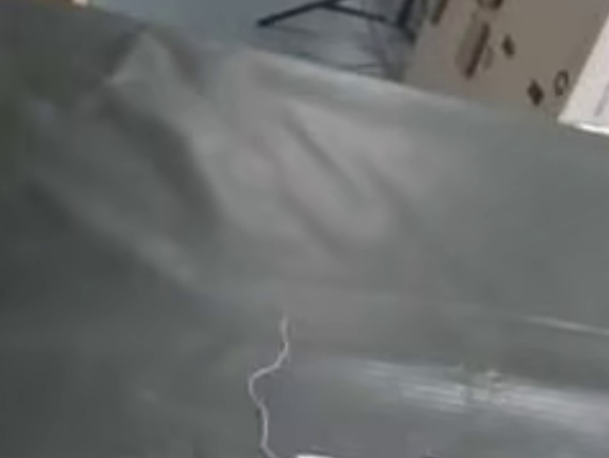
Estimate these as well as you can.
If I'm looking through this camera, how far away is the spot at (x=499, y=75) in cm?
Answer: Approximately 147.6 cm
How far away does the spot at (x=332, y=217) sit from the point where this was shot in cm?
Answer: Approximately 33.6 cm
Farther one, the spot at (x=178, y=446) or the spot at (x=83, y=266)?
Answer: The spot at (x=83, y=266)
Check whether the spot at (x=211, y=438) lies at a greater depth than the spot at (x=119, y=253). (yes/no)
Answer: No
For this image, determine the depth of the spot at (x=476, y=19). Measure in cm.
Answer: Approximately 161.2 cm
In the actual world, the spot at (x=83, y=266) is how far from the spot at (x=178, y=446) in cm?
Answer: Approximately 7.6 cm
